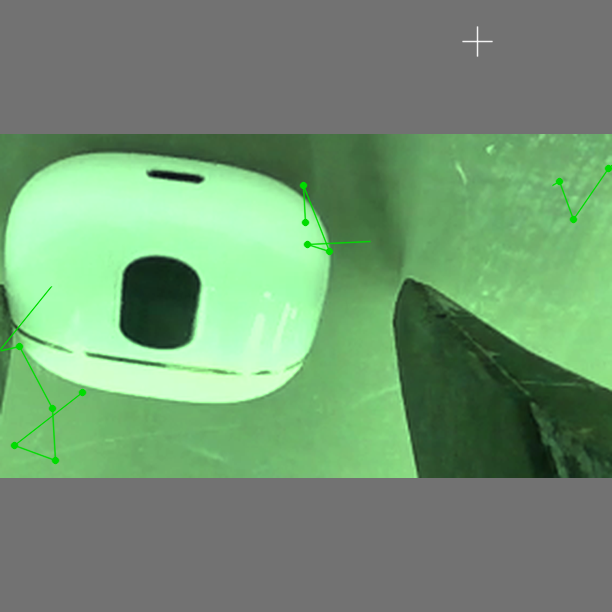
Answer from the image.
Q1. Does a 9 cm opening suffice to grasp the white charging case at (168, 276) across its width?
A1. yes

